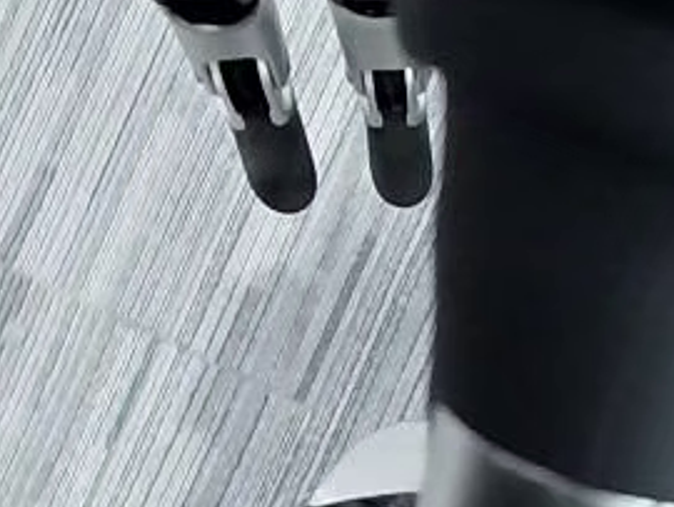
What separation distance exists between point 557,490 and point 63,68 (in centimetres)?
75.9

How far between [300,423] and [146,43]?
35.3 centimetres

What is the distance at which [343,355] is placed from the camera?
65.6 cm

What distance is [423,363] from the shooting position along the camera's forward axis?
641 mm

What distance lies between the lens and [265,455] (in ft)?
2.16

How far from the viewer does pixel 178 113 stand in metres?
0.72

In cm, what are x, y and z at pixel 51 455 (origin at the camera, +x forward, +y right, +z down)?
(69.8, -25.2, 18.2)

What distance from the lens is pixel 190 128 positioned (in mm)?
718

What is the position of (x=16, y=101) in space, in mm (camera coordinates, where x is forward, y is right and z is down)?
(756, -273, -123)

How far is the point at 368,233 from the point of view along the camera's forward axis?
0.67 m

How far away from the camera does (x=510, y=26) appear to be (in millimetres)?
52

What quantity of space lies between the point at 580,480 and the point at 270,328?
627 mm

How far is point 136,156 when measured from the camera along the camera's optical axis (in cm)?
72.4

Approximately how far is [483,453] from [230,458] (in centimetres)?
63.9

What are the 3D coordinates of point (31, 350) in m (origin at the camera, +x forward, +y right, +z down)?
(0.717, -0.267, 0.091)

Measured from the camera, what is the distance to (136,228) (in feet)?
2.34

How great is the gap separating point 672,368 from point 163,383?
2.198 ft

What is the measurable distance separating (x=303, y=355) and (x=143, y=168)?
213 mm
